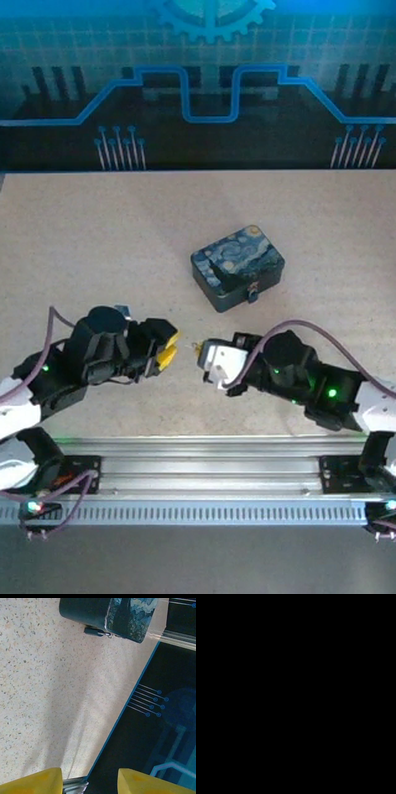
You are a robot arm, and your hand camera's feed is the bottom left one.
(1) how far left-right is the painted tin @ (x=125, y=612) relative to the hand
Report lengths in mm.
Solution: right: 45 mm
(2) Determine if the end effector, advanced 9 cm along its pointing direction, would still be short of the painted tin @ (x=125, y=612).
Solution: yes
